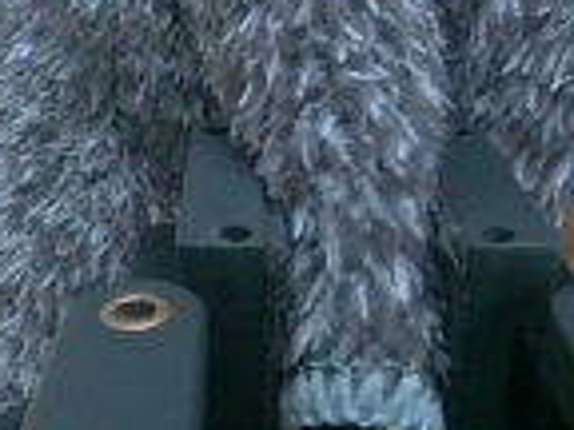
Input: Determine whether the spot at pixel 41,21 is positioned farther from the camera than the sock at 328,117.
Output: Yes.
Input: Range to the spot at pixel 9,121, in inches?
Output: Approximately 5 in.
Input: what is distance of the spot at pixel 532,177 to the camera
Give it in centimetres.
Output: Approximately 11 cm.
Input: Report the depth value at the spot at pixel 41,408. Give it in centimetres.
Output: Approximately 6 cm.
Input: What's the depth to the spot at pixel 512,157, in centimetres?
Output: Approximately 11 cm.
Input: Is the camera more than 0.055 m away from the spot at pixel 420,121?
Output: Yes.
